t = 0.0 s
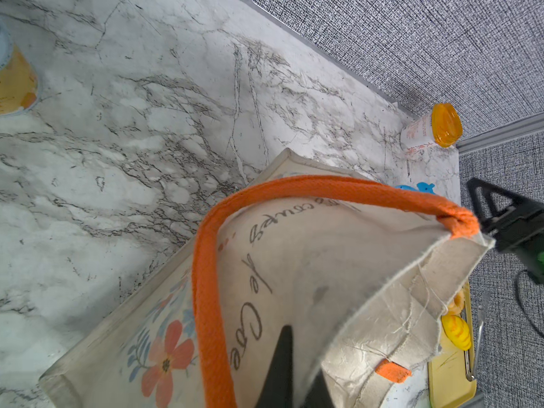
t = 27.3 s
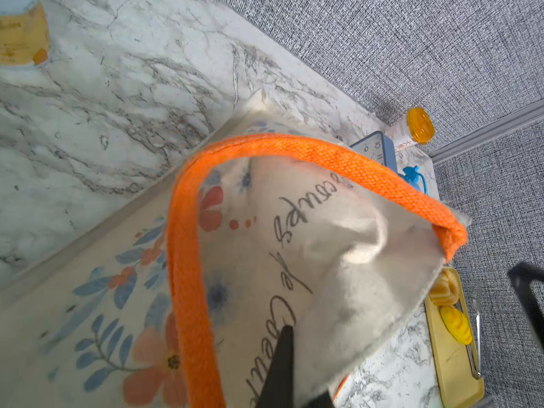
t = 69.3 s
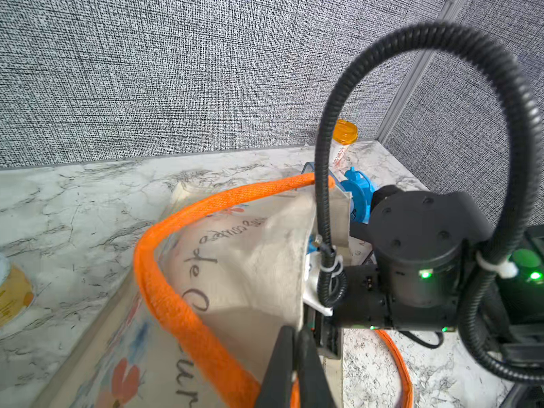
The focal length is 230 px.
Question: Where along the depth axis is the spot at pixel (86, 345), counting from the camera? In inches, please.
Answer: 12.3 inches

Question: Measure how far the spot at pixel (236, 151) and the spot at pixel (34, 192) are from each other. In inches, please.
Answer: 16.3 inches

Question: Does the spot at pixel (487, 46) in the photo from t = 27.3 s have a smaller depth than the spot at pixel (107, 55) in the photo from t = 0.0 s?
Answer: no

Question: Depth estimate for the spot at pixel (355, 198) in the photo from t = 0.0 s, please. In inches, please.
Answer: 4.6 inches

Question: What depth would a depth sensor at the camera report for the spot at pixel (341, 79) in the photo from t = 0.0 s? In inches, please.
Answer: 19.4 inches

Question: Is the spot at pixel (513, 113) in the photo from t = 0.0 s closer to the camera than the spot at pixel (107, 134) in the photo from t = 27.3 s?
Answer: no

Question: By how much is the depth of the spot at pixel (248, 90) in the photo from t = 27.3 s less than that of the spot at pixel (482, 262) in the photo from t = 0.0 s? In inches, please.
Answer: 9.2 inches

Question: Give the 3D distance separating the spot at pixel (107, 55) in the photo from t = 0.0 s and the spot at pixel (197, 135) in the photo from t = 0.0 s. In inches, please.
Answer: 5.1 inches

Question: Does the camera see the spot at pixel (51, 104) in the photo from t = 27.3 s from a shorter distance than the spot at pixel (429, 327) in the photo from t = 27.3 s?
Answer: yes

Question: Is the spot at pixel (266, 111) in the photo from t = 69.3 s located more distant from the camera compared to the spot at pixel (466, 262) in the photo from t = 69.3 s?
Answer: yes

